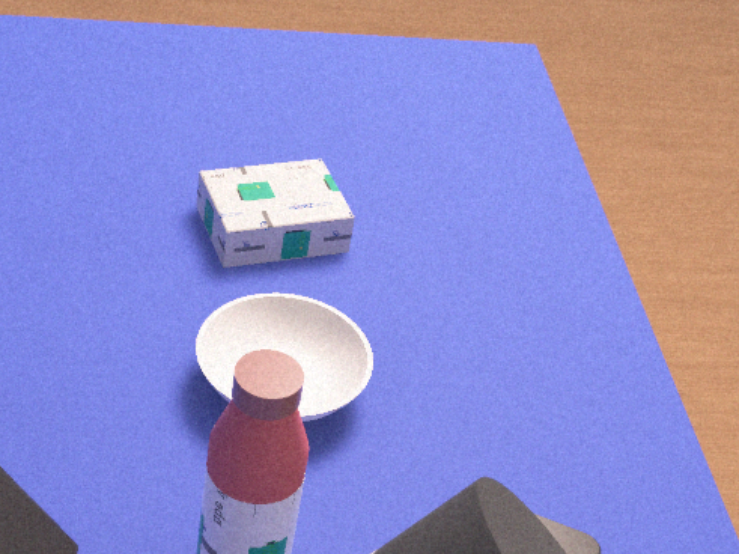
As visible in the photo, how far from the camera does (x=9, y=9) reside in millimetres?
2483

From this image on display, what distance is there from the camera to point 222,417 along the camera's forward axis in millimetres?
615

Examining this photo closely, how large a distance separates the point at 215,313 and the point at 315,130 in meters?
0.245

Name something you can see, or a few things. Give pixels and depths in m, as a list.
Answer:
- bowl [297,334]: 0.819 m
- bottle [252,490]: 0.612 m
- box [274,213]: 0.872 m

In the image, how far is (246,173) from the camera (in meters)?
0.899

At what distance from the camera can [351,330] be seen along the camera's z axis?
2.645ft

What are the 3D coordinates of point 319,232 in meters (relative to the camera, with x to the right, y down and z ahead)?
(-0.031, -0.028, 0.879)

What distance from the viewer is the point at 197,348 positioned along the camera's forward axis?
2.535 feet

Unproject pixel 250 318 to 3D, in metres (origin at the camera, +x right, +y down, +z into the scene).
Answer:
(-0.069, 0.024, 0.813)

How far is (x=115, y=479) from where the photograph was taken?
2.384ft

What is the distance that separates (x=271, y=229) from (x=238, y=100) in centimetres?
18.7

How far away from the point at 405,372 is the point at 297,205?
133 millimetres

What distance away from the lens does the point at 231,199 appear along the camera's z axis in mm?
876

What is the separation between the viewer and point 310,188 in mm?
896
